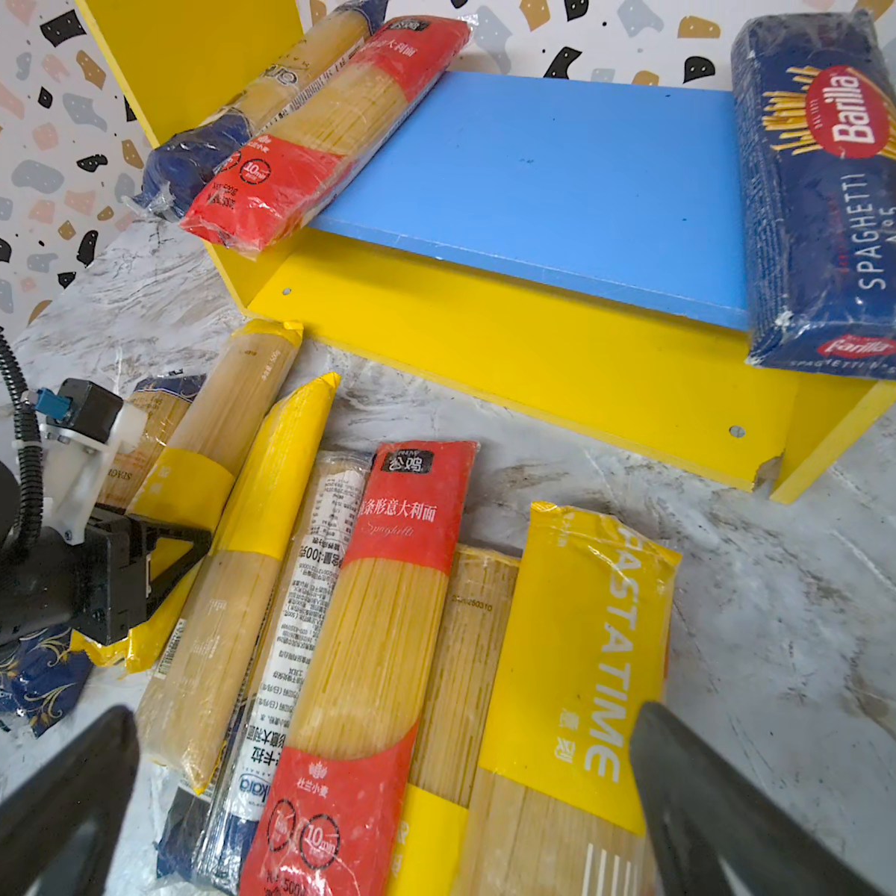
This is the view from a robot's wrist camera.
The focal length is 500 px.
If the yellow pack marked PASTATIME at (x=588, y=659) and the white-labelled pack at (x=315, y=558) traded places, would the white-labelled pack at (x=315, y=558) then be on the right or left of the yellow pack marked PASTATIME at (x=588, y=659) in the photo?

right

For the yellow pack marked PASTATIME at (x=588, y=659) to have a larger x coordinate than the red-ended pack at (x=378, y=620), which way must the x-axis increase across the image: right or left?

right

